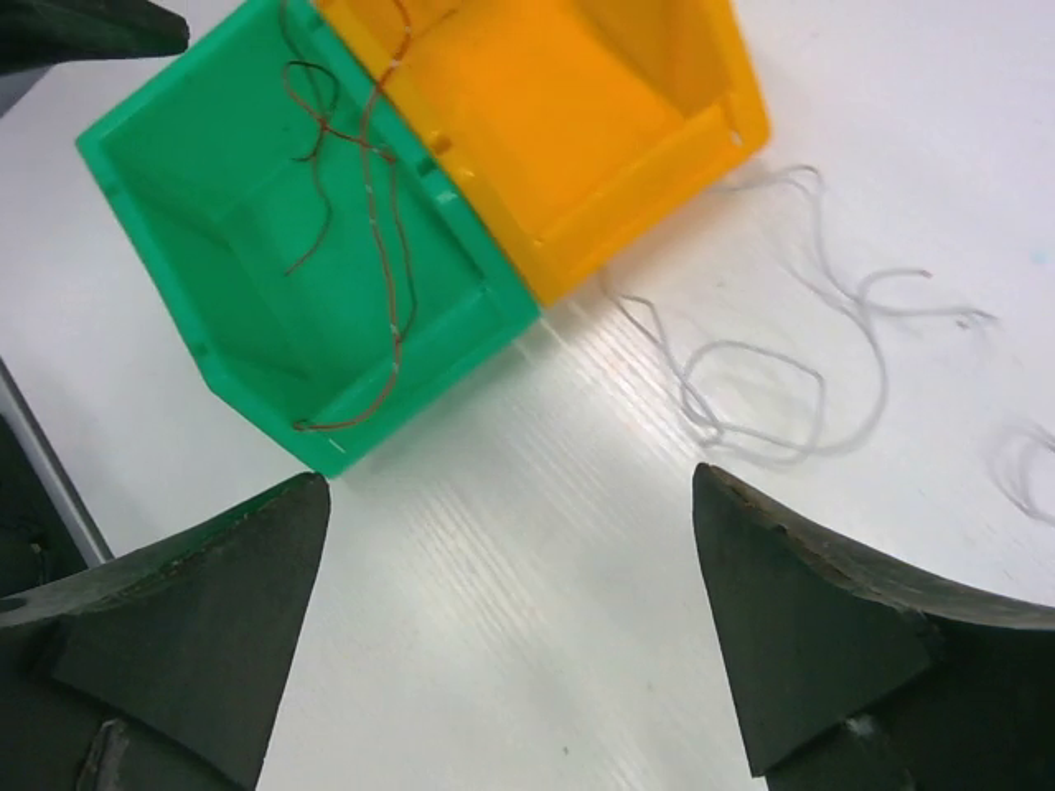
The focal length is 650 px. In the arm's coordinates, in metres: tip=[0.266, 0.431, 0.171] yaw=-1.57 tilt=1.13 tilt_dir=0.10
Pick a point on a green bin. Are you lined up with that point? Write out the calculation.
Green bin: pixel (195, 160)
Spot straight below the gripper: (590, 519)
Offset right in the picture ≈ -0.181 m
Offset up in the picture ≈ 0.174 m
Picture right, in the arm's axes = (cos(yaw), sin(yaw)) = (cos(-1.57), sin(-1.57)) = (0.001, -1.000)
Picture up, in the arm's axes = (-sin(yaw), cos(yaw)) = (1.000, 0.001)
Move = offset right × picture right + offset up × picture up = -0.181 × (0.001, -1.000) + 0.174 × (1.000, 0.001) = (0.174, 0.181) m
New position = tip + move = (0.266, 0.431) + (0.174, 0.181) = (0.440, 0.612) m
Distance to move = √(0.174² + 0.181²) = 0.251 m
Lined up (within 0.02 m)? 0.251 ≥ 0.02, so no
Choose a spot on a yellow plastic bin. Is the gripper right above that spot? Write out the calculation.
Yellow plastic bin: pixel (577, 116)
Spot straight below the gripper: (590, 519)
Offset right in the picture ≈ 0.003 m
Offset up in the picture ≈ 0.189 m
Picture right, in the arm's axes = (cos(yaw), sin(yaw)) = (cos(-1.57), sin(-1.57)) = (0.001, -1.000)
Picture up, in the arm's axes = (-sin(yaw), cos(yaw)) = (1.000, 0.001)
Move = offset right × picture right + offset up × picture up = 0.003 × (0.001, -1.000) + 0.189 × (1.000, 0.001) = (0.189, -0.003) m
New position = tip + move = (0.266, 0.431) + (0.189, -0.003) = (0.455, 0.428) m
Distance to move = √(0.189² + (-0.003)²) = 0.189 m
Lined up (within 0.02 m)? 0.189 ≥ 0.02, so no
